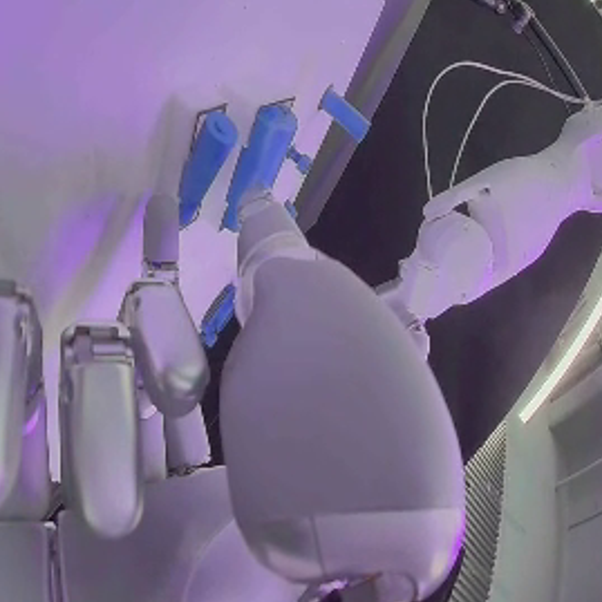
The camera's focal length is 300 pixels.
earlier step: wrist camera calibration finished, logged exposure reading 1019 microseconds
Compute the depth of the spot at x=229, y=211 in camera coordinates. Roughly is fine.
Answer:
6 inches
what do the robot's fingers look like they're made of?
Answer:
they look like smooth metal or hard plastic with a silvery finish.
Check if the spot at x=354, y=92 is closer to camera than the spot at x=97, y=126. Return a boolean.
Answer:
False
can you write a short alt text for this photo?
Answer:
a silvery robot hand reaches toward blue parts on a pale surface under purple-tinted light.
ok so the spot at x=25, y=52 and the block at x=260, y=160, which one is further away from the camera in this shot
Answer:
The block
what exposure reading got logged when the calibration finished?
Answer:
the logged exposure reading was 1019 microseconds.
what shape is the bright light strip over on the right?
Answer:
long, thin and slightly curved
